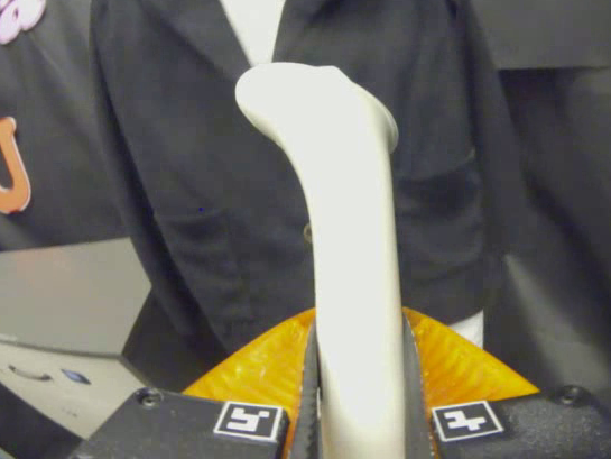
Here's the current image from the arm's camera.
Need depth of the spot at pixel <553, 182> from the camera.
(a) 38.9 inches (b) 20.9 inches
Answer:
(b)
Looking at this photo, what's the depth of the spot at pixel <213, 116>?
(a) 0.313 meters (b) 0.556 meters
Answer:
(a)
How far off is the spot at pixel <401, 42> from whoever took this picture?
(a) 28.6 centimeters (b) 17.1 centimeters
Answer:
(a)
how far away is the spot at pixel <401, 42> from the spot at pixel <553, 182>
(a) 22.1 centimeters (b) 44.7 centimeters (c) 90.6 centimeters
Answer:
(b)
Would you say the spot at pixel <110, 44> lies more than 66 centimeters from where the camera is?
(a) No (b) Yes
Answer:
(a)
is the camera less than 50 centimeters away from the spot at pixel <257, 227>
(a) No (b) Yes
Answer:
(b)
